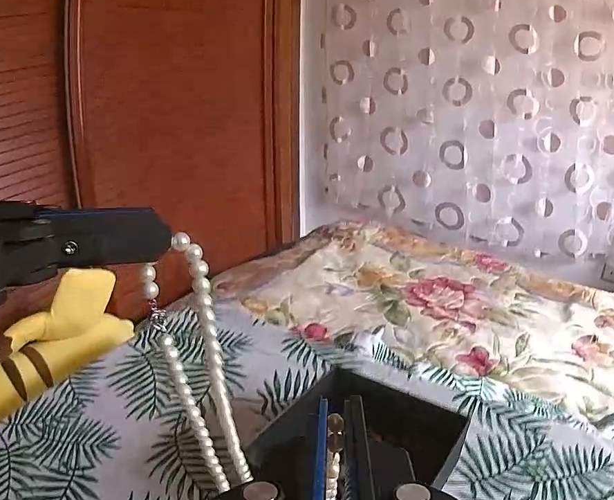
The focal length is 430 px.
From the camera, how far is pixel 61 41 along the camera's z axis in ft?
2.508

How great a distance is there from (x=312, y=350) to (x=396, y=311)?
658mm

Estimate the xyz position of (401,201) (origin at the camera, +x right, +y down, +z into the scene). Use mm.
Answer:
(501, -267, 2242)

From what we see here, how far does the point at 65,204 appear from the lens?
88.7 cm

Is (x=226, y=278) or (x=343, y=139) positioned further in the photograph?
(x=343, y=139)

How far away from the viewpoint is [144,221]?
149 millimetres

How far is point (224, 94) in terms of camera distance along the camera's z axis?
1215mm

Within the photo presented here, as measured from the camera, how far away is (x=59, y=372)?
621mm

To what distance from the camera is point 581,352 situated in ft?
2.892

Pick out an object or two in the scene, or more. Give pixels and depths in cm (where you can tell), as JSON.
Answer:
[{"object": "beige bead necklace", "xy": [335, 482]}, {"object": "yellow plush toy", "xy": [41, 343], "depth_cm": 63.0}, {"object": "wooden wardrobe", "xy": [172, 46], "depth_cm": 100.6}, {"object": "bed", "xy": [545, 461], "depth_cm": 29.6}]

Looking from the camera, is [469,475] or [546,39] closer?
[469,475]

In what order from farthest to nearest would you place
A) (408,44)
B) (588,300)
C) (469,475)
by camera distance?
(408,44) → (588,300) → (469,475)

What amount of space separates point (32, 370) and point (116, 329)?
19.3 centimetres

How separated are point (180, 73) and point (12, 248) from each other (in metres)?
1.097

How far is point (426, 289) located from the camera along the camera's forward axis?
48.02 inches

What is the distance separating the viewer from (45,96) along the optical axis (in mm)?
775

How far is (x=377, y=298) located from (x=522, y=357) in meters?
0.429

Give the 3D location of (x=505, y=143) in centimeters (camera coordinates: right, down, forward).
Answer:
(93.3, -53.2, 183.8)
